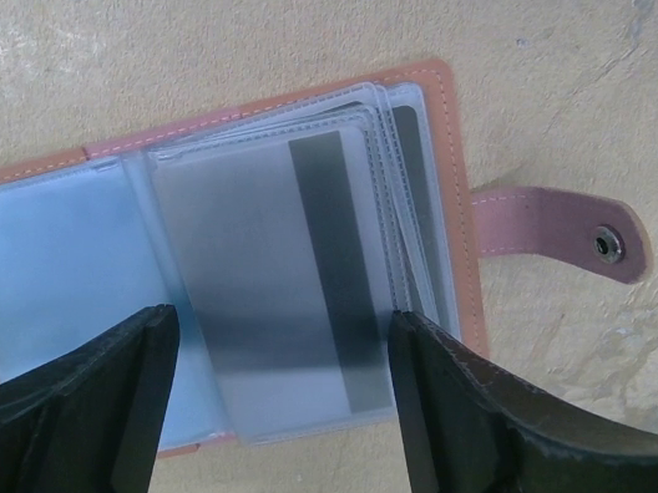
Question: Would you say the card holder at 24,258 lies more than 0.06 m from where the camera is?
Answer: yes

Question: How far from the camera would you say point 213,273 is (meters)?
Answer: approximately 0.143 m

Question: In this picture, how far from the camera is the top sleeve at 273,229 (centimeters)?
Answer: approximately 13.8 cm

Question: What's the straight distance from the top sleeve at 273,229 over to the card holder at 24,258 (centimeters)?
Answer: approximately 6.8 cm

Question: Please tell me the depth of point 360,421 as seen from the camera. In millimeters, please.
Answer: approximately 163 mm

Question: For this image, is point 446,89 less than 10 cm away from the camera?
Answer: no

